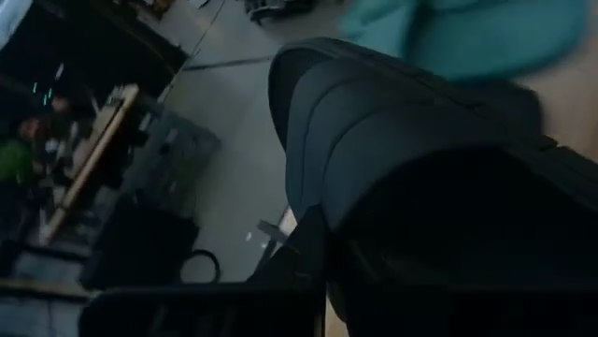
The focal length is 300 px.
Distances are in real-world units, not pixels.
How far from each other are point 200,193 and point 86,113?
1088mm

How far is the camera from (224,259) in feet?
6.408

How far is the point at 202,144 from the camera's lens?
282.3 centimetres

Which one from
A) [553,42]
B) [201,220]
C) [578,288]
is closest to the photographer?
[578,288]

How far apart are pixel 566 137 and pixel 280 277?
44.2 cm

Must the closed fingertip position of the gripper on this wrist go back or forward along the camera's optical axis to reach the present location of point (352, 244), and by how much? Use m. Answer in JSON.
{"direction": "back", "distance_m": 0.033}

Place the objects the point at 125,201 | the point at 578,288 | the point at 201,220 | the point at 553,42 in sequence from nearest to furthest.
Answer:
1. the point at 578,288
2. the point at 553,42
3. the point at 125,201
4. the point at 201,220

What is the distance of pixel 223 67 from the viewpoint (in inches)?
132.24

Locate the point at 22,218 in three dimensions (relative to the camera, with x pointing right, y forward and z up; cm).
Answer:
(-200.5, 215.5, -34.1)

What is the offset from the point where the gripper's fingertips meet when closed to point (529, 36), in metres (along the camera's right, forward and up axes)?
(0.180, 0.139, 0.131)

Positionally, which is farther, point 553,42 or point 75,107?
point 75,107

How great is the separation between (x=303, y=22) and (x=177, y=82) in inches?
88.67

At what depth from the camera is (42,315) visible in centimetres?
293.1

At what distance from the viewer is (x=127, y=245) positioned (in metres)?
1.947

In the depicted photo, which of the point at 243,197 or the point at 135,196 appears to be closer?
the point at 243,197

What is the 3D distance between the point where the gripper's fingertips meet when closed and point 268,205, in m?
1.832

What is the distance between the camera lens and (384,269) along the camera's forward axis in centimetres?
6.3

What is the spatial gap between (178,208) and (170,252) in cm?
56.0

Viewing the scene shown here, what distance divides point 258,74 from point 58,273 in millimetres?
2405

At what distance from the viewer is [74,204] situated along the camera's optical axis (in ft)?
6.609

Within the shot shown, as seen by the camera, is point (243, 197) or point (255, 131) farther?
point (255, 131)

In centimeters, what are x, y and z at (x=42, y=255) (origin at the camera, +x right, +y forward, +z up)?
(-186.5, 215.6, -60.5)

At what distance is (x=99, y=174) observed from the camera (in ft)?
7.187

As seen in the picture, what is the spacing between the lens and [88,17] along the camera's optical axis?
3378mm

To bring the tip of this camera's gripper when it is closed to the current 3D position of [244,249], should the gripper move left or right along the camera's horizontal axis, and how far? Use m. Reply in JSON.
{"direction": "left", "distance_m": 0.363}

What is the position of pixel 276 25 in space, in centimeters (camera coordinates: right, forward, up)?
(-24.6, 297.5, 143.6)

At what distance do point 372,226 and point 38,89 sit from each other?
422.3cm
